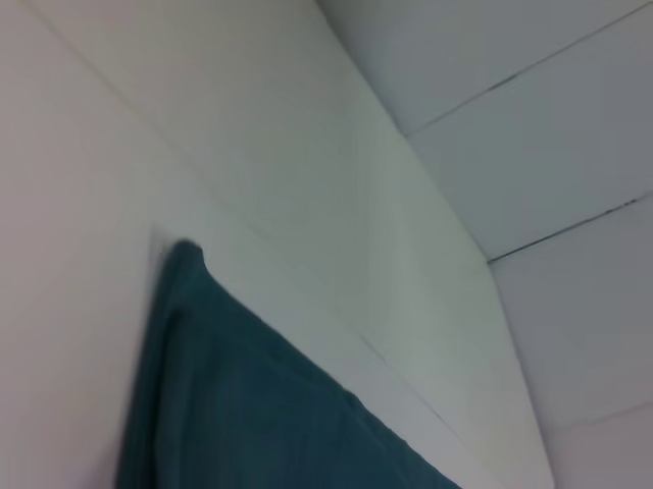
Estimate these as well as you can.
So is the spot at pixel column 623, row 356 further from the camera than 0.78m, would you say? yes
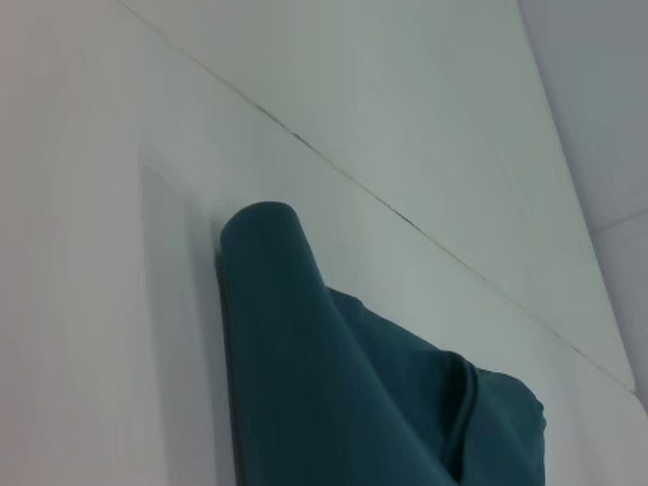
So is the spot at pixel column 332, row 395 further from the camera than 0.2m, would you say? yes
